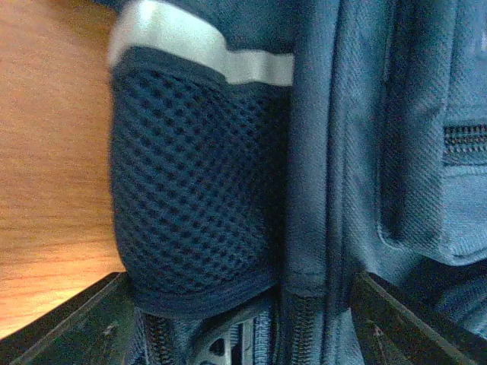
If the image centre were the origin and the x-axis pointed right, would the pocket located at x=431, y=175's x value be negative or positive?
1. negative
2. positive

2

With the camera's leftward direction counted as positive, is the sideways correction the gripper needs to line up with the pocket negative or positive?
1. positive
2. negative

2

